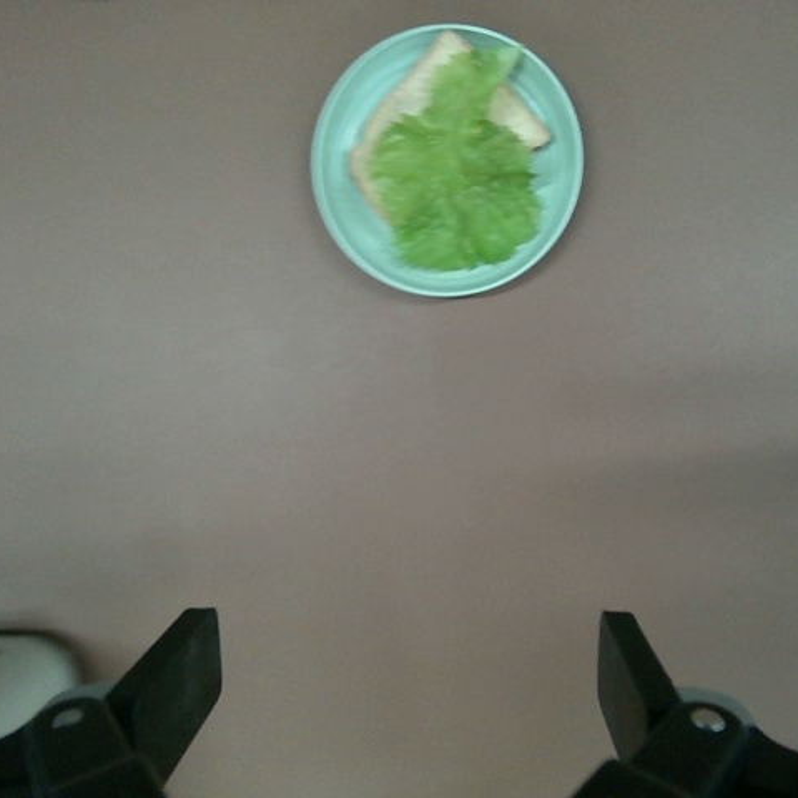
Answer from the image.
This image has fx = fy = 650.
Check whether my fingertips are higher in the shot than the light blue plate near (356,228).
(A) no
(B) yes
(A)
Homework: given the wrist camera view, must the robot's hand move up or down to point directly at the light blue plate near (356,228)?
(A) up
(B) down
(A)
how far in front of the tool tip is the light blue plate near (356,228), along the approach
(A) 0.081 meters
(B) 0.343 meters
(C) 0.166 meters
(B)
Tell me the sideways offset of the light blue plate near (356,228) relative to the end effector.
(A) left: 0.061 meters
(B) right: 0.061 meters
(A)
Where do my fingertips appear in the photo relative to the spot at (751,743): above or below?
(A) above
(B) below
(A)
